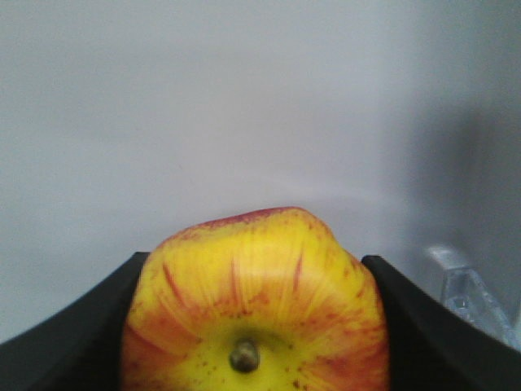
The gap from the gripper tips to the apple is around 0.04 meters.
